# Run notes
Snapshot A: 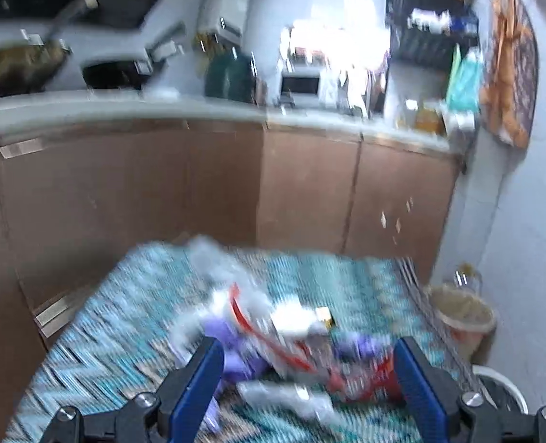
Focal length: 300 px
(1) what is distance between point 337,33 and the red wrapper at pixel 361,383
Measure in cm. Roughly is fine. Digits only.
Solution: 195
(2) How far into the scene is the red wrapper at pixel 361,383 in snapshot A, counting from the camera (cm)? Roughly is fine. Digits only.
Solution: 27
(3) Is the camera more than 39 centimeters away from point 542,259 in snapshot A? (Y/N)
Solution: Y
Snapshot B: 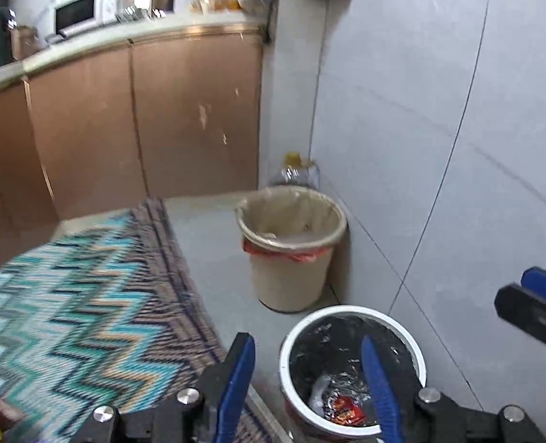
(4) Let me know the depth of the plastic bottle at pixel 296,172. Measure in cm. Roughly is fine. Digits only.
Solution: 87
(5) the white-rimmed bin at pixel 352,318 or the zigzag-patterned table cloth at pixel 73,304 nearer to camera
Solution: zigzag-patterned table cloth
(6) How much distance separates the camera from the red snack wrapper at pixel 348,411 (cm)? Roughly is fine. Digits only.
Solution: 48
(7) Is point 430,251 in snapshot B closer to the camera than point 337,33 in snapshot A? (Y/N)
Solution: Y
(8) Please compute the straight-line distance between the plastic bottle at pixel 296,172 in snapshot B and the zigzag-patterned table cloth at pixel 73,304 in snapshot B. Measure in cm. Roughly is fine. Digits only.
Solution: 72
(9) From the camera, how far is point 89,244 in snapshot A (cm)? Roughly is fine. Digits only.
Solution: 52
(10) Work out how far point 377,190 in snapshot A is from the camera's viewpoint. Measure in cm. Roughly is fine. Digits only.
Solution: 122
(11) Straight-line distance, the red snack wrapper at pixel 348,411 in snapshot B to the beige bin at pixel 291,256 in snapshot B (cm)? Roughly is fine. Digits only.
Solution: 35
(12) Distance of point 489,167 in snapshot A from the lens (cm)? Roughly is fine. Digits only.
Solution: 88
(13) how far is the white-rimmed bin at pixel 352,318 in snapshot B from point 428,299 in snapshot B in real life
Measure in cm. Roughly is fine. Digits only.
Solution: 15
